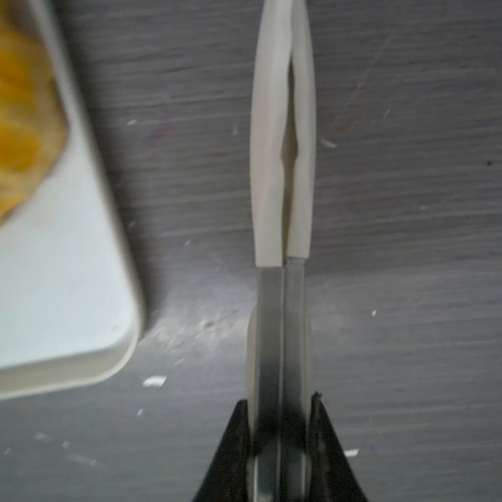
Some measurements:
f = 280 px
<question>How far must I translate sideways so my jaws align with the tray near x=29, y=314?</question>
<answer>left: 0.121m</answer>
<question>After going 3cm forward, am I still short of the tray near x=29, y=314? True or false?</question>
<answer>true</answer>
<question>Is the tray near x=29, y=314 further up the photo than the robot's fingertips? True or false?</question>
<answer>true</answer>
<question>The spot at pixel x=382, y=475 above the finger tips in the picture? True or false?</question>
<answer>false</answer>
